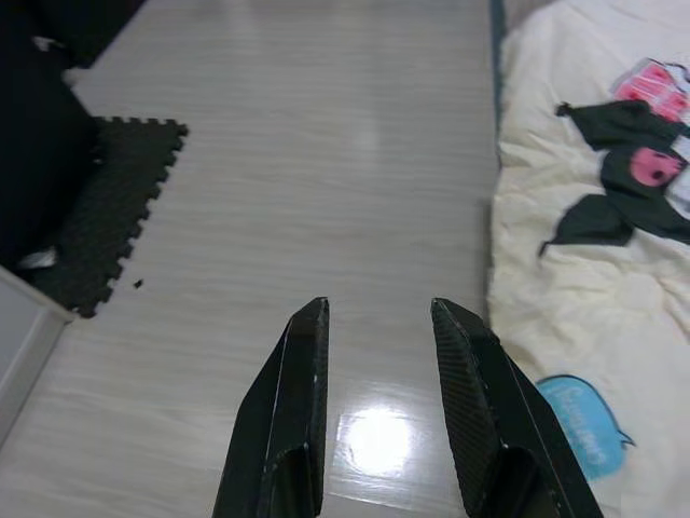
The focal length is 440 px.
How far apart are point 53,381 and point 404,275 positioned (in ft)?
2.394

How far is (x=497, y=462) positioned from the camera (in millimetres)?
69

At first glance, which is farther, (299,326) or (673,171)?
(673,171)

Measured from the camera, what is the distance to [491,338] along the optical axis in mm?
87

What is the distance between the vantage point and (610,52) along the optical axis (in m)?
0.460

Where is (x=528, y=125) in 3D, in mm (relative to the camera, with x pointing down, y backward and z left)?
(-147, -491, -203)

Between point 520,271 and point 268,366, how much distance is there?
1.311ft

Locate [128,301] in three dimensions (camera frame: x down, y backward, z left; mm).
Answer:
(92, -946, 465)

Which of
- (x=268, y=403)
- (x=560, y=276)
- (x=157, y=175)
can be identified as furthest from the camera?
(x=157, y=175)

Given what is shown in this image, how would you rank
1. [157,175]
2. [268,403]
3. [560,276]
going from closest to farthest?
1. [268,403]
2. [560,276]
3. [157,175]

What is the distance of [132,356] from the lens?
2.900ft

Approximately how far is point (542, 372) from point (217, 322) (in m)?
0.672

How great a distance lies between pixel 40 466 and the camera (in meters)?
0.813

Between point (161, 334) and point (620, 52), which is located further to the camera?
point (161, 334)

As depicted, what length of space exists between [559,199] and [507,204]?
74 millimetres

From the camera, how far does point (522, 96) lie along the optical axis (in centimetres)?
50.7

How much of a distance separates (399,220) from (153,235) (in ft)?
1.851

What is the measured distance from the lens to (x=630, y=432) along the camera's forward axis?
303 millimetres

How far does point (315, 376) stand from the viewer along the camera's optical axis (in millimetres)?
79

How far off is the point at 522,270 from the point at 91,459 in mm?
820

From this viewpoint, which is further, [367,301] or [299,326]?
[367,301]

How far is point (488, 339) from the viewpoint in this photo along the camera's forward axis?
8.7 cm

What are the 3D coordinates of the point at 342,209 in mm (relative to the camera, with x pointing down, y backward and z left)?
(-106, -979, 9)
